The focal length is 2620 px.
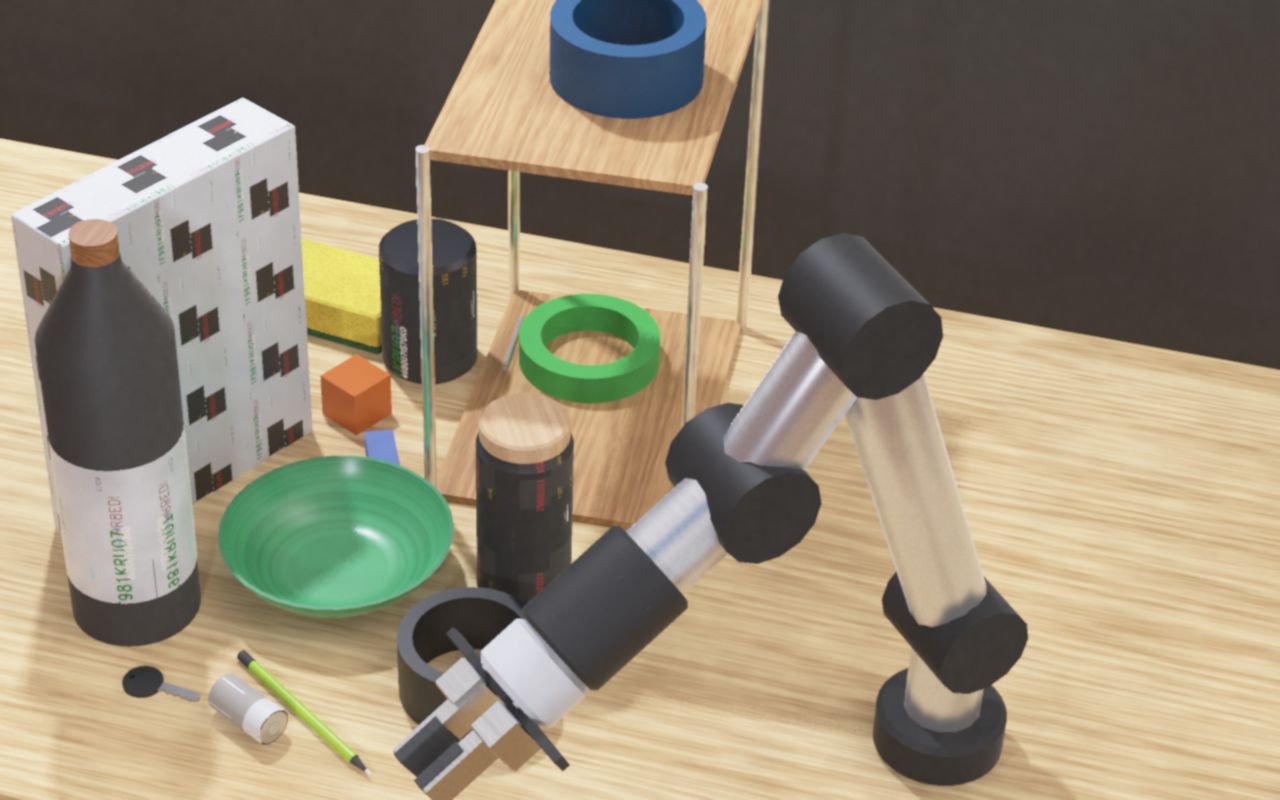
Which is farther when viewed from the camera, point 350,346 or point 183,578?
point 350,346

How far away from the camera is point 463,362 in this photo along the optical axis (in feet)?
6.599

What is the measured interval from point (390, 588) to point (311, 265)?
0.351 m

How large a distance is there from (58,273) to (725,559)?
1.670ft

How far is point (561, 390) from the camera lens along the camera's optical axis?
198.8cm

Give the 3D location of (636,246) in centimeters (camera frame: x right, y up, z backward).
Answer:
(-0.3, 13.7, -233.4)

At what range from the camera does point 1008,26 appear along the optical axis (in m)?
2.105

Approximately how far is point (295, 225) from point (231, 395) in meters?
0.133

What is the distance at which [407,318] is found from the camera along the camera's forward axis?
1.974 meters

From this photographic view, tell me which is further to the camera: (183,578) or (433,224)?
(433,224)

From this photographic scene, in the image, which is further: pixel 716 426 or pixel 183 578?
pixel 183 578

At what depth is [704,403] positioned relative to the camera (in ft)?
6.545

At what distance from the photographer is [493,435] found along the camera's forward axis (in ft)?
5.666

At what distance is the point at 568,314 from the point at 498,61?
0.294 meters

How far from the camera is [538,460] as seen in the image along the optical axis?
172.6cm

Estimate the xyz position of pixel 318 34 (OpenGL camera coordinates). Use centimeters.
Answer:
(-28.1, 32.0, -228.8)

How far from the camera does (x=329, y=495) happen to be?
6.171 feet
